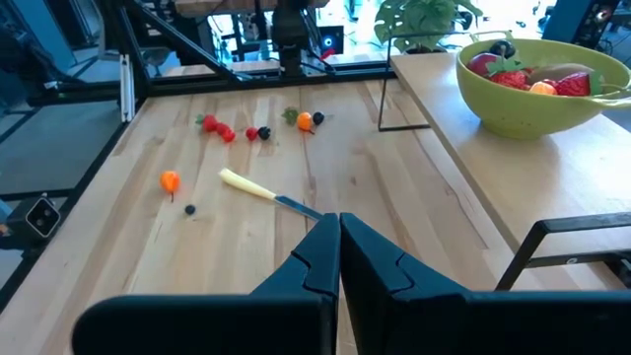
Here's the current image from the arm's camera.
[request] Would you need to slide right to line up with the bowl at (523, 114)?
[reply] yep
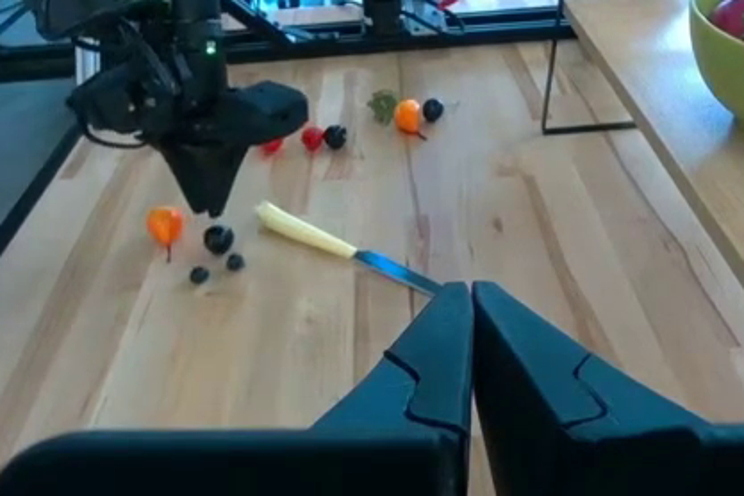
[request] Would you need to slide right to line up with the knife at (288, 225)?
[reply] nope
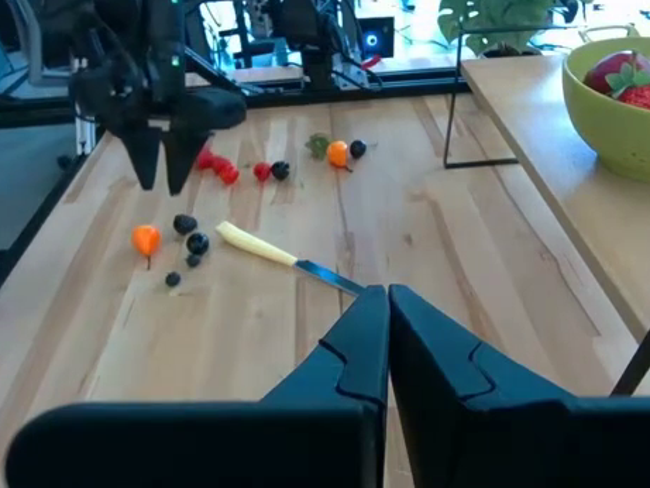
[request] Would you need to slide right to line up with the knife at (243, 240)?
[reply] nope
